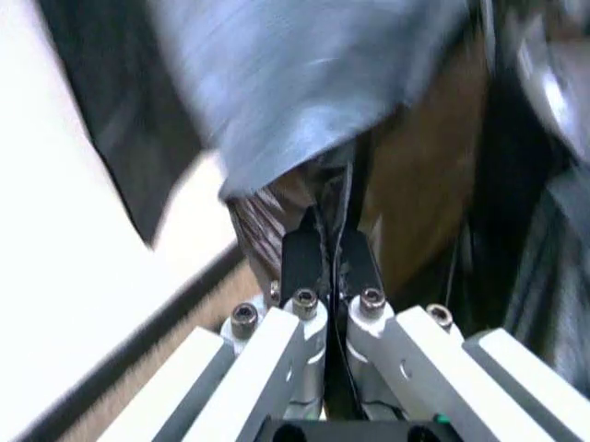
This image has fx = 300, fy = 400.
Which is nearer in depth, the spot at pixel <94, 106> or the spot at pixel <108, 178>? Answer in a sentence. The spot at pixel <94, 106> is closest.
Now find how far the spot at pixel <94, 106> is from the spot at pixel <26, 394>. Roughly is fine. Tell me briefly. Estimated: 12 inches.
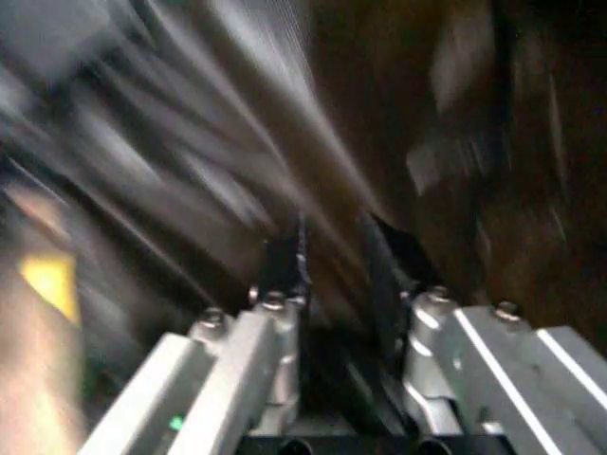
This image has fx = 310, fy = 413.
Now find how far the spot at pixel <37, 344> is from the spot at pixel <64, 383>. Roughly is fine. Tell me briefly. Estimated: 2 inches.
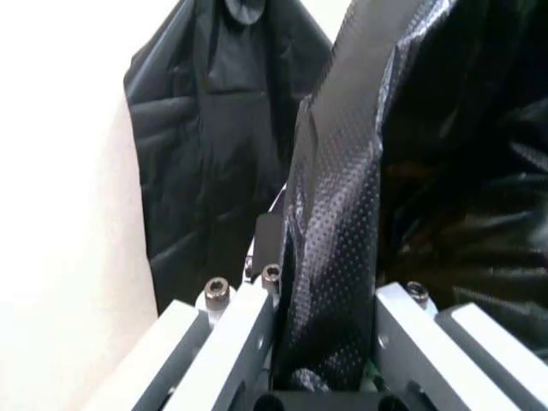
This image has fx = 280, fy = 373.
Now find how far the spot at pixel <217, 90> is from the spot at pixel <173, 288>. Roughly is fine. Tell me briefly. Estimated: 7 inches.
